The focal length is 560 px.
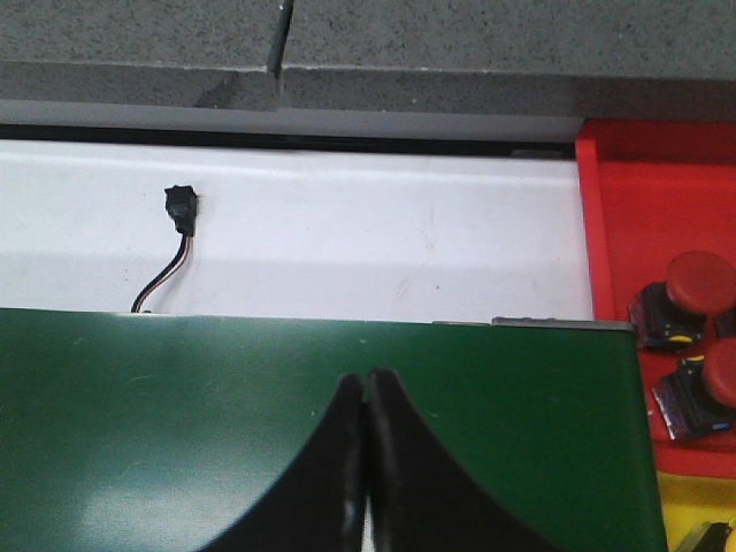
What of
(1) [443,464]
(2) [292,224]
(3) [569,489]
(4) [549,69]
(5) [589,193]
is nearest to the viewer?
(1) [443,464]

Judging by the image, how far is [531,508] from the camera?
10.64 inches

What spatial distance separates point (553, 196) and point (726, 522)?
0.767ft

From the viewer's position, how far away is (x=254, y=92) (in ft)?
1.298

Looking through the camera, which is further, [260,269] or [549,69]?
[260,269]

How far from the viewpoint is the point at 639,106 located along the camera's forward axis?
0.380m

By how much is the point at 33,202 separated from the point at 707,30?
0.506 metres

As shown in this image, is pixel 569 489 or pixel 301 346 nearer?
pixel 569 489

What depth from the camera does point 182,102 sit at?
413mm

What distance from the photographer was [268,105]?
1.330 ft

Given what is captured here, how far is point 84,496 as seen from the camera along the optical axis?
284 mm

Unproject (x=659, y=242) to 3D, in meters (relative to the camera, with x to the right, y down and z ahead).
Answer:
(0.209, -0.015, 0.404)

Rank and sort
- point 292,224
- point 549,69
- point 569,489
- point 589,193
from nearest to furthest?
point 569,489 < point 549,69 < point 589,193 < point 292,224

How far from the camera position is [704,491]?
0.322 meters

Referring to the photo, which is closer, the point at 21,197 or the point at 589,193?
the point at 589,193

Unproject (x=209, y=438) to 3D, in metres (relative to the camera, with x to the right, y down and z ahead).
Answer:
(-0.080, 0.091, 0.293)

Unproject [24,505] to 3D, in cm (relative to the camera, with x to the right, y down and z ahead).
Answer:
(-16.9, 12.1, 28.4)

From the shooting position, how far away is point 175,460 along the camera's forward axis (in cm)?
28.9

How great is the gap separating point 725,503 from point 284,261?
0.311 meters

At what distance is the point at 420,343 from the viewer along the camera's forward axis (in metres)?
0.310

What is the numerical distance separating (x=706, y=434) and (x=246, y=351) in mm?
264

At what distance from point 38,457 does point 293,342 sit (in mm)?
142

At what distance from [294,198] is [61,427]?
0.736 ft
